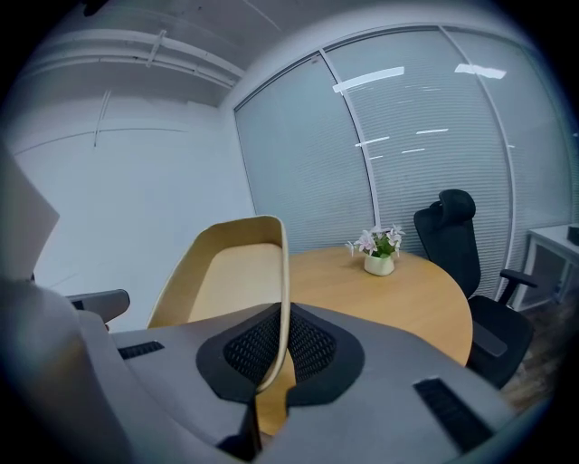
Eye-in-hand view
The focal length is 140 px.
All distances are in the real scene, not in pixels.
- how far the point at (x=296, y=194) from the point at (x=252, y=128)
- roughly 78.5 cm
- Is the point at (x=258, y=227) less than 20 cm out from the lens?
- yes
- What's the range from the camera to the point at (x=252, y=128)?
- roughly 106.9 cm
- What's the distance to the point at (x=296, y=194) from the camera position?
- roughly 104.5 cm
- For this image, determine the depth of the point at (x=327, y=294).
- roughly 45.8 cm
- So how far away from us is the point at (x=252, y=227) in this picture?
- roughly 15.5 cm
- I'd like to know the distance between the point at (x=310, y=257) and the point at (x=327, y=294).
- roughly 39.0 cm
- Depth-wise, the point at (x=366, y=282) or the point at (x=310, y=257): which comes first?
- the point at (x=366, y=282)
